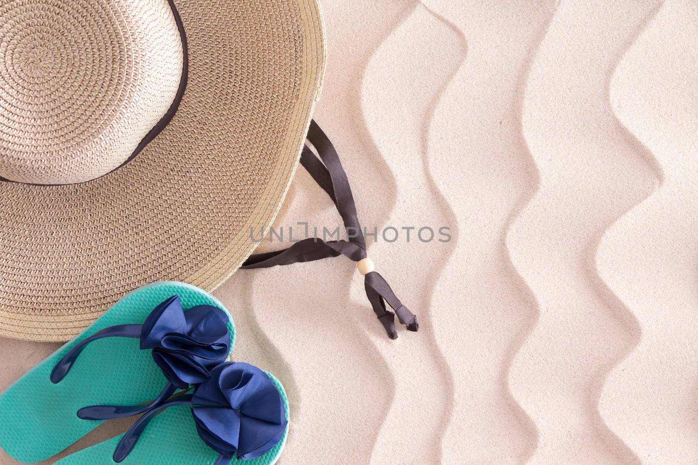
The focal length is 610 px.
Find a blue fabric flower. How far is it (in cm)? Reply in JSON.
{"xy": [239, 411], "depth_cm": 52.6}
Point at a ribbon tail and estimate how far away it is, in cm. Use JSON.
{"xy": [389, 296], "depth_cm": 55.5}
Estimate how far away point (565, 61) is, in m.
0.580
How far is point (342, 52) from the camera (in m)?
0.597
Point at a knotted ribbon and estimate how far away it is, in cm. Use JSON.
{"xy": [335, 248], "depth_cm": 56.0}
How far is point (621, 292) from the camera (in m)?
0.564
